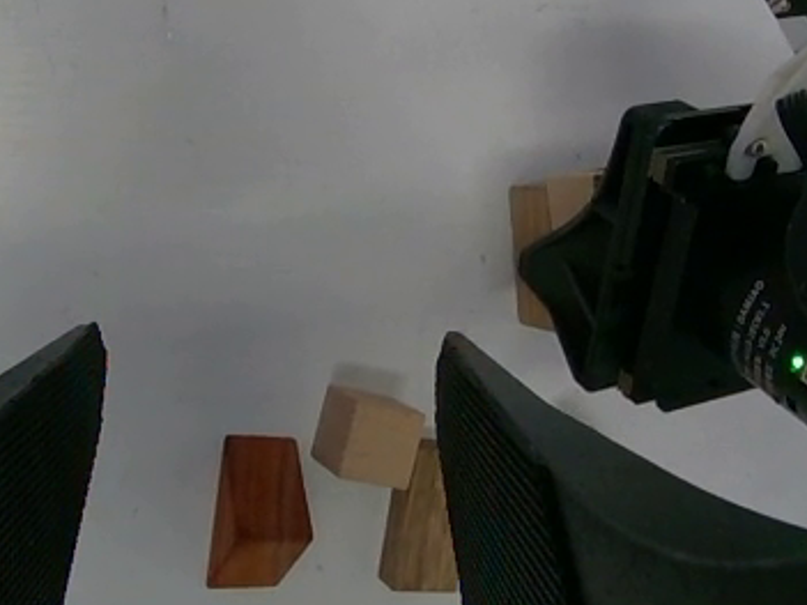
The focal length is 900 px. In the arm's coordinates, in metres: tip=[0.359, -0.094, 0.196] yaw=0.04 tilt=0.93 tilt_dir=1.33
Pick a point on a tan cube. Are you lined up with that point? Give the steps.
Tan cube: at (366, 438)
Going straight down, the gripper lands at: (107, 281)
Offset right in the image ≈ 0.091 m
Offset up in the image ≈ -0.058 m
Image right, in the arm's axes = (cos(yaw), sin(yaw)) = (cos(0.04), sin(0.04)) = (0.999, 0.040)
Image up, in the arm's axes = (-sin(yaw), cos(yaw)) = (-0.040, 0.999)
Move = offset right · image right + offset up · image up = 0.091 · (0.999, 0.040) + (-0.058) · (-0.040, 0.999) = (0.093, -0.054) m
Goal = tip + move = (0.359, -0.094) + (0.093, -0.054) = (0.452, -0.148) m
Length of the move = √(0.093² + (-0.054)²) = 0.108 m
Lined up (within 0.02 m)? 0.108 ≥ 0.02, so no
